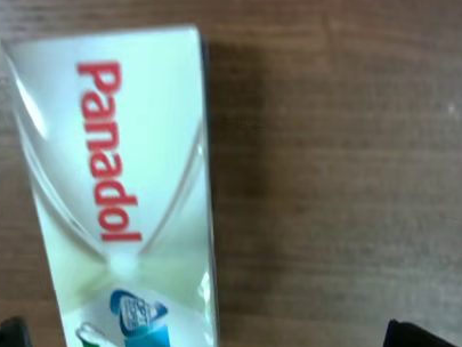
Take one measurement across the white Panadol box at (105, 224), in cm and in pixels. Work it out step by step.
Real span ≈ 4.9 cm
Endpoints: (42, 230), (210, 216)
Apparent span = √((210 - 42)² + (230 - 216)²) = 169 px
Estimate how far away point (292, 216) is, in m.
0.130
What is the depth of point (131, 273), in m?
0.110
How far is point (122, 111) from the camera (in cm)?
9.5
